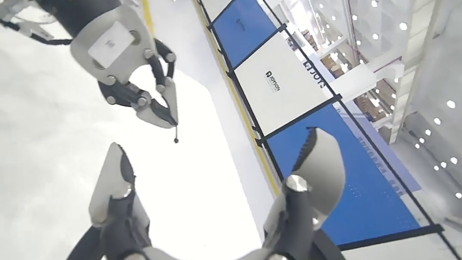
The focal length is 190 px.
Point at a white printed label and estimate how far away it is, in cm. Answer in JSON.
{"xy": [117, 38], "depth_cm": 16.9}
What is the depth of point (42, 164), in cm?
24.9
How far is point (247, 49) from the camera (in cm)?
310.3
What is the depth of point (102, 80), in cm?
18.0
